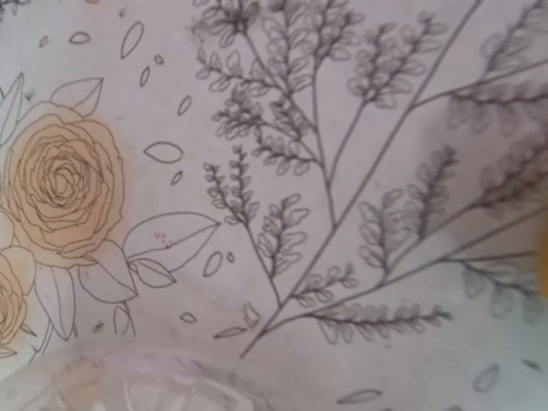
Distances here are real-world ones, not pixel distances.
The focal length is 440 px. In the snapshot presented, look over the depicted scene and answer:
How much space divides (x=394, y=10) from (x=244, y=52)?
3.1cm

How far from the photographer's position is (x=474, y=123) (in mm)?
104

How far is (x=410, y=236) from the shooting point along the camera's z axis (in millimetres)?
104

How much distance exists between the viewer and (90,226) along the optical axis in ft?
0.359

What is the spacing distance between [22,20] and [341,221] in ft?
0.321

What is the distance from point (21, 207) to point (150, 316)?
48mm

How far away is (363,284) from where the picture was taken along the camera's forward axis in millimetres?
104

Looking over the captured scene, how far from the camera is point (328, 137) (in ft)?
0.347

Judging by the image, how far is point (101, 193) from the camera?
0.360 ft

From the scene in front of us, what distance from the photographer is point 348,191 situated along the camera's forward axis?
10.5cm

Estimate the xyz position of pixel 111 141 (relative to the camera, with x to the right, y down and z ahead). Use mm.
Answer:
(-42, -16, 110)

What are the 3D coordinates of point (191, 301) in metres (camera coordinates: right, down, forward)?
(-0.020, 0.022, 0.107)

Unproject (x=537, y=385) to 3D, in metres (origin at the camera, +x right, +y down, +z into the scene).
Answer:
(0.049, 0.034, 0.102)

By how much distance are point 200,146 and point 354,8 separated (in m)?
0.041

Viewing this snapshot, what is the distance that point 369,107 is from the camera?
0.105 metres

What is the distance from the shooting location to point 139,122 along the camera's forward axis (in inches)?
4.30

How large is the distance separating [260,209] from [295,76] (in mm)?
28

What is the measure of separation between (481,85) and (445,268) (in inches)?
1.34
